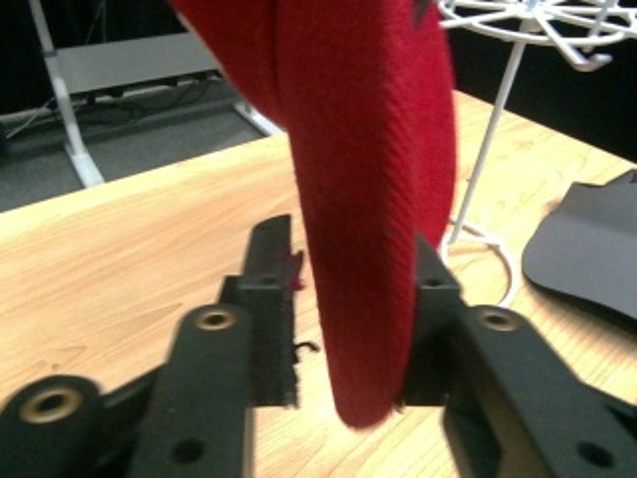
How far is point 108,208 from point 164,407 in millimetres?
399

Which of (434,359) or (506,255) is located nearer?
(434,359)

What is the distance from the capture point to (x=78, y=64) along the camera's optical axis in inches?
55.13

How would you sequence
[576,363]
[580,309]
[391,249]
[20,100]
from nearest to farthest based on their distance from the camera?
[391,249] → [576,363] → [580,309] → [20,100]

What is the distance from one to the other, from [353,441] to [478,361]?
0.215m

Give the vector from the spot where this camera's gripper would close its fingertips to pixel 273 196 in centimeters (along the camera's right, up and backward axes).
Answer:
(-4.9, 5.2, -33.0)

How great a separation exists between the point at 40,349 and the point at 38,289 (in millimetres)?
60

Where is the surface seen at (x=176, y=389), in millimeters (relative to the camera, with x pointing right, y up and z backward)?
(-19, -20, -57)

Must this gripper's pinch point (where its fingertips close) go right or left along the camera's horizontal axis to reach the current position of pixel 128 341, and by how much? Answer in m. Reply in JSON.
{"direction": "left", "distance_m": 0.135}

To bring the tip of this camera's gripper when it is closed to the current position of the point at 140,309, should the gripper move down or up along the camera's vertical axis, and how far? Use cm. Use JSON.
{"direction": "down", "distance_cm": 4.5}

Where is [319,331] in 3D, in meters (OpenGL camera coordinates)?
(0.000, -0.068, -0.316)

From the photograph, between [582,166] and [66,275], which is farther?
[582,166]

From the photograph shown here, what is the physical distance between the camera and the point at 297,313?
0.327m

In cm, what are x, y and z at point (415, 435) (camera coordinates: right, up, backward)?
(5.8, -11.8, -26.3)

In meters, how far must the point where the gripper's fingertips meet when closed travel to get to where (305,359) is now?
0.198

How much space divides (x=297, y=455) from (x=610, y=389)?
0.216 metres

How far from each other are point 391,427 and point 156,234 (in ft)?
0.831

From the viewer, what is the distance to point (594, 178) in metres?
0.527

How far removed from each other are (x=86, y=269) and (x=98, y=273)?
0.012 metres

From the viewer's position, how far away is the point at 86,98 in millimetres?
1835

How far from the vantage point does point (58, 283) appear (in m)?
0.326

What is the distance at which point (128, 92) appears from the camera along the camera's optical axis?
1.979m

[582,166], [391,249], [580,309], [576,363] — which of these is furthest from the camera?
[582,166]

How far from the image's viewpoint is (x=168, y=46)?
5.069 ft

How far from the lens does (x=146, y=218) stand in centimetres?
39.9

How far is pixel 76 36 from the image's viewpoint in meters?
1.548

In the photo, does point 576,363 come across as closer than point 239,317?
No
